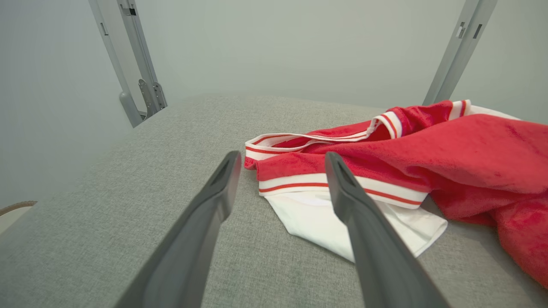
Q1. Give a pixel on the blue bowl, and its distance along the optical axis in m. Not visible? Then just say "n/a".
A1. n/a

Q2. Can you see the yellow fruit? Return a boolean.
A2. False

